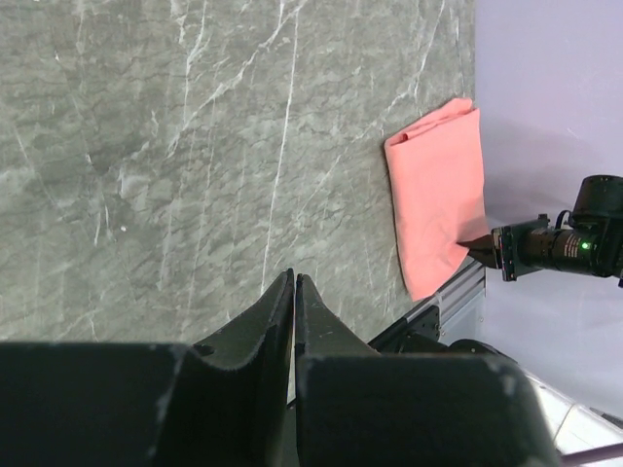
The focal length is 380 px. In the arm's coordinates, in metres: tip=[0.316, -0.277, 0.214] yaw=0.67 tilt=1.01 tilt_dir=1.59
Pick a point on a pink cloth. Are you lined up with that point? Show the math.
Pink cloth: at (433, 156)
Spot straight below the gripper: (124, 230)
Gap right in the picture ≈ 0.402 m
Gap up in the picture ≈ 0.074 m
Picture right, in the arm's axes = (cos(yaw), sin(yaw)) = (cos(0.67), sin(0.67)) = (0.784, 0.621)
Picture up, in the arm's axes = (-sin(yaw), cos(yaw)) = (-0.621, 0.784)
Move = gap right × picture right + gap up × picture up = 0.402 × (0.784, 0.621) + 0.074 × (-0.621, 0.784) = (0.269, 0.308) m
Goal = tip + move = (0.316, -0.277) + (0.269, 0.308) = (0.585, 0.031) m
Distance to move = √(0.269² + 0.308²) = 0.409 m
Lined up (within 0.02 m)? 0.409 ≥ 0.02, so no
